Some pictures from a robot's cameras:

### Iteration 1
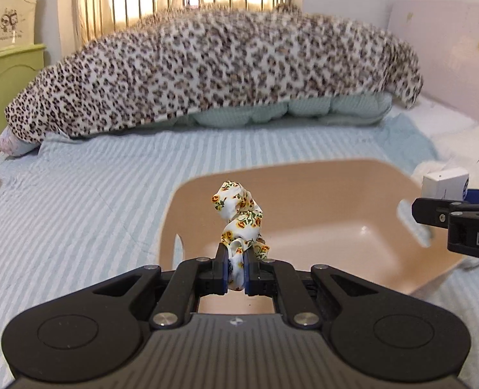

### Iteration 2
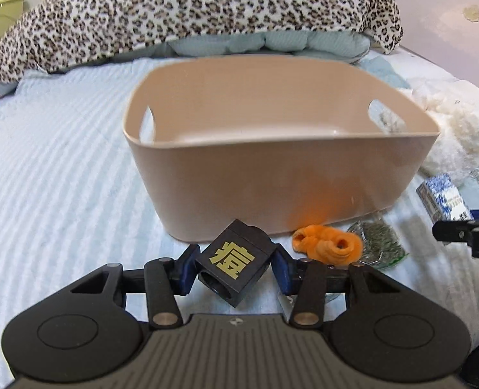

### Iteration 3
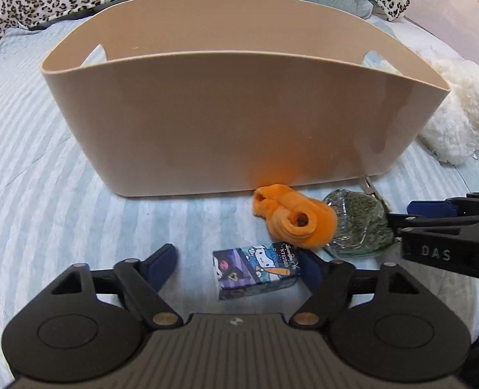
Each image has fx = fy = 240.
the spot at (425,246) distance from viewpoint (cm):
10.9
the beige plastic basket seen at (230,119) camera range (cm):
11.3
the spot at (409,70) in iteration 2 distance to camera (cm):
57.0
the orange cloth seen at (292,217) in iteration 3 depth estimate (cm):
13.9
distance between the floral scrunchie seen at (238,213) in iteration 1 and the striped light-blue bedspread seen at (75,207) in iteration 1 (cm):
40.7
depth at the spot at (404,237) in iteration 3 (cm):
12.4
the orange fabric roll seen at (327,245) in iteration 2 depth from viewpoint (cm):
16.9
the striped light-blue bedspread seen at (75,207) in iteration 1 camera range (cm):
39.9
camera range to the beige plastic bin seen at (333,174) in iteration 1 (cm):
30.5
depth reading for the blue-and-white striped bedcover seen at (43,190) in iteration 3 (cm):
15.9
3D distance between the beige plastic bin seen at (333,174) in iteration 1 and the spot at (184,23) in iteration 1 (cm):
62.5
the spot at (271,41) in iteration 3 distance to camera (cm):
25.1
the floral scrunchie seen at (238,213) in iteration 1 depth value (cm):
15.5
